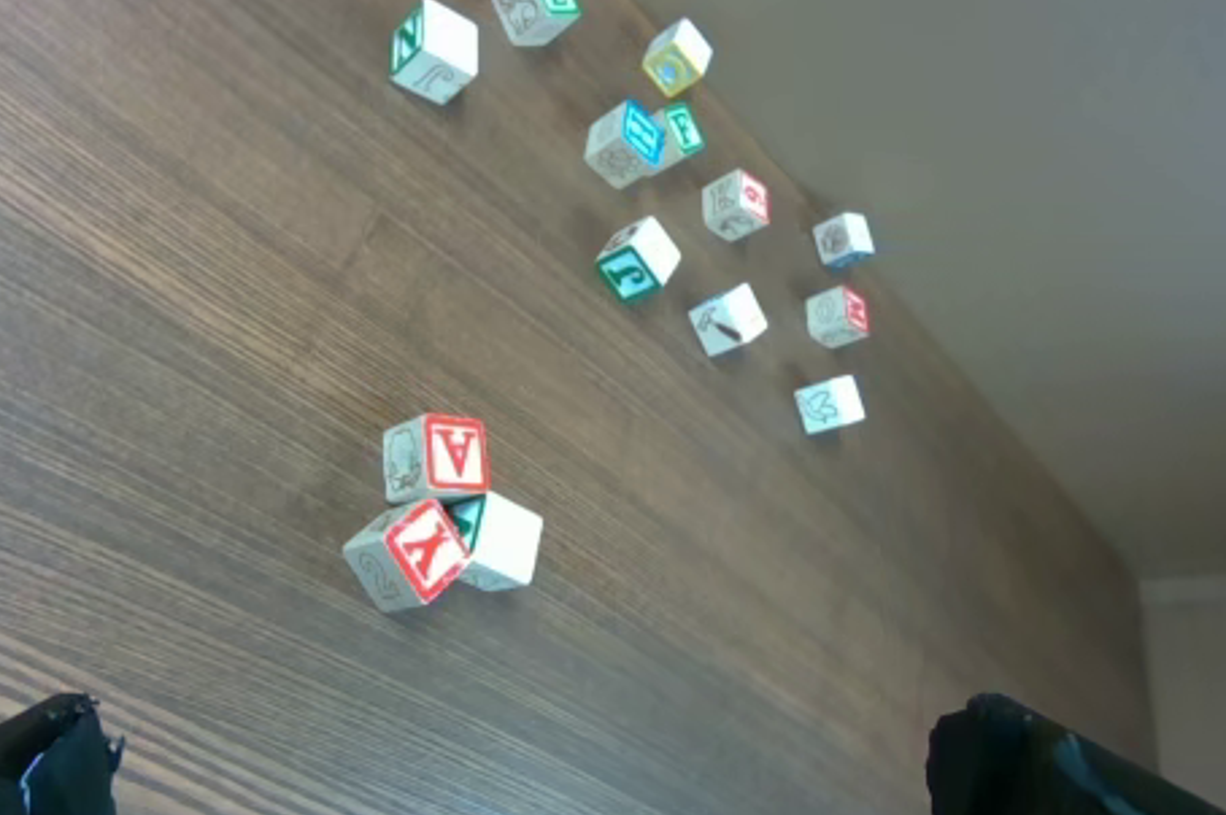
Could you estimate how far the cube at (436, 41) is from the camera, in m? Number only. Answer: 0.391
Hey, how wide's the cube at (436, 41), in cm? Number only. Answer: 4.2
